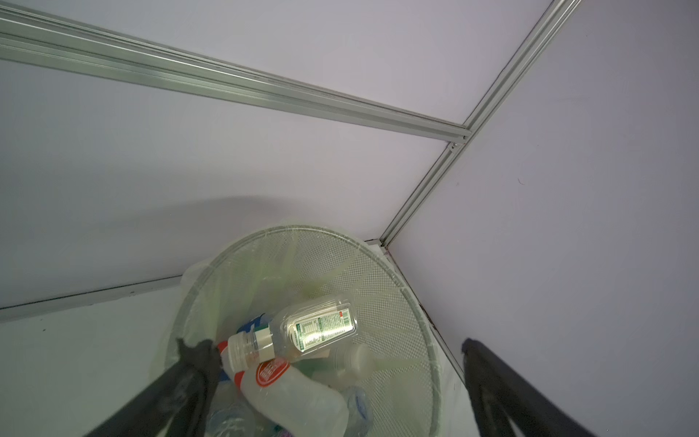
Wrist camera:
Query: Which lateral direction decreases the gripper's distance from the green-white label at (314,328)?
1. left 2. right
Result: 1
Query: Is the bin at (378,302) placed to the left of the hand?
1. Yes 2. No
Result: 2
